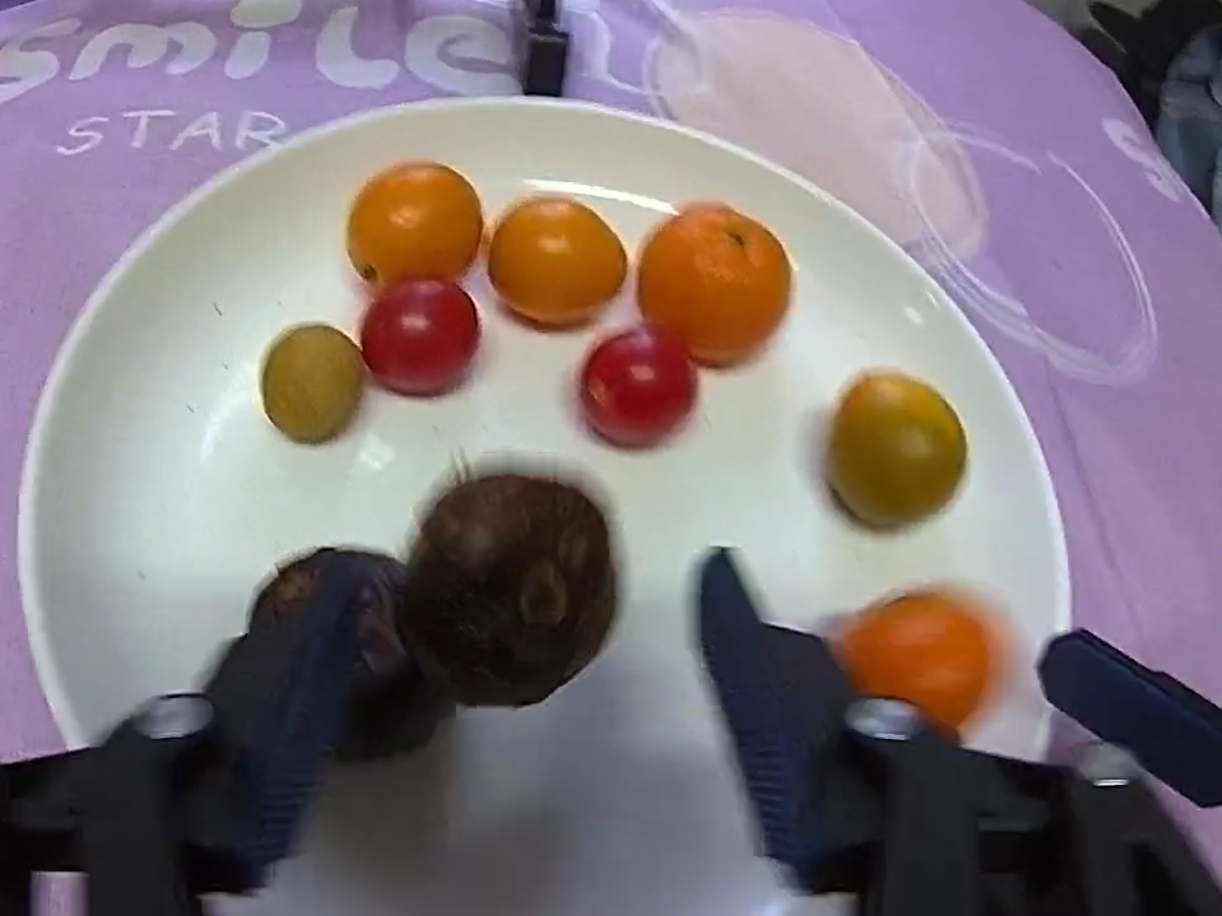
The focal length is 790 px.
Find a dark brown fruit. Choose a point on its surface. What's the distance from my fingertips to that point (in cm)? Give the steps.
Where the fingertips would meet: at (524, 580), depth: about 13.1 cm
Dark brown fruit: at (506, 603), depth: about 11.3 cm
Ahead = object depth - fingertip depth = 11.3 - 13.1 = -1.8 cm
Right of the fingertips: about -0.3 cm
Down from the fingertips: about -0.1 cm
Distance = sqrt(ahead^2 + right^2 + down^2) = sqrt((-1.8)^2 + (-0.3)^2 + (-0.1)^2) = 1.8 cm
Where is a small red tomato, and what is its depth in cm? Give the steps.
Location: (421, 333)
Edges: (359, 337), (478, 337)
Size in pixels = 478 - 359 = 119 px
Real size: about 2.9 cm
Distance from the camera = focal length * real size / size in pixels = 790 * 2.9 / 119 = 19.3 cm
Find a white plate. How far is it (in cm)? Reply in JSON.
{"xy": [554, 878], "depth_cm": 13.7}
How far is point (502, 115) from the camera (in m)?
0.242
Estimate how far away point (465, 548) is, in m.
0.117
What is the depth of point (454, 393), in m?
0.207
